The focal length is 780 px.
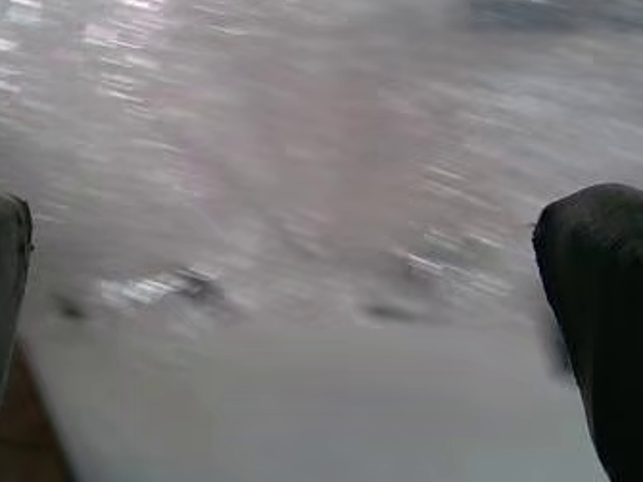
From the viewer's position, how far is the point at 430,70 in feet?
1.097

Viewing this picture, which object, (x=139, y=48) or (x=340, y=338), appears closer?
(x=139, y=48)

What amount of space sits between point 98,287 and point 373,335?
0.516ft

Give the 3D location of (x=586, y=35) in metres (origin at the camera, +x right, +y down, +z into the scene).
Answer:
(0.105, -0.082, 0.319)

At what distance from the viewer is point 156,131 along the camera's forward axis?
373 millimetres

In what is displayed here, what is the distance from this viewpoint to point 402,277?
39.9 centimetres

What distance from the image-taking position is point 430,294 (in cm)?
40.3

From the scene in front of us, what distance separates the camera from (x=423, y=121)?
349 mm

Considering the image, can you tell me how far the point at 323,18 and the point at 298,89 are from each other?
0.115ft

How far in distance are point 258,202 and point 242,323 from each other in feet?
0.278

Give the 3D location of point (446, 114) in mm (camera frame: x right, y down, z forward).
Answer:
(54, -55, 345)

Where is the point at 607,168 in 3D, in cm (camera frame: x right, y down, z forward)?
(12.2, -3.2, 35.2)

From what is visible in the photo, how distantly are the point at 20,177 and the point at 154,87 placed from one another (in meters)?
0.107

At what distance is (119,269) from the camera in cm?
43.1

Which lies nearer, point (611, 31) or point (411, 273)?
point (611, 31)

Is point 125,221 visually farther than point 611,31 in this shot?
Yes

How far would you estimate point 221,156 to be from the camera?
1.227ft

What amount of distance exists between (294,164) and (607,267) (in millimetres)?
286

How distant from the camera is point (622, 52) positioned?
0.321m

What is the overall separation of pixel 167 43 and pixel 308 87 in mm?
67

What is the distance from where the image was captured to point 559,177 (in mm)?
357
